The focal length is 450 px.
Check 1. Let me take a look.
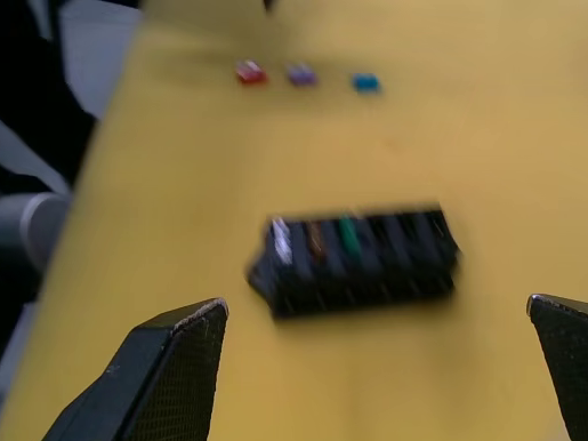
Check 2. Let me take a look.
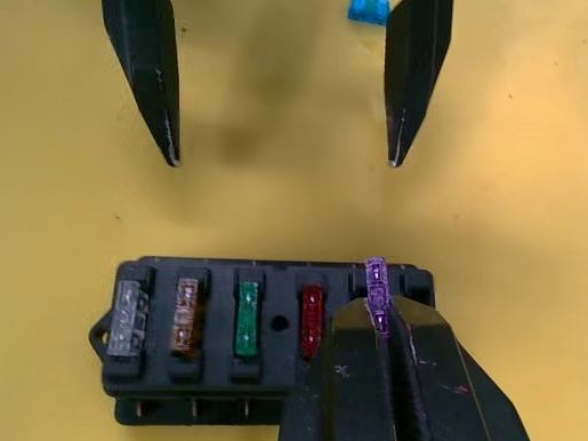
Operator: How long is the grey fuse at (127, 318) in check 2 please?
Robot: 0.02 m
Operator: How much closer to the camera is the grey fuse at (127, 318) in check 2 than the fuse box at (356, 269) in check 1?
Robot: 0.09 m
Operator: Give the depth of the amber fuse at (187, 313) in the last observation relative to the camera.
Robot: 0.11 m
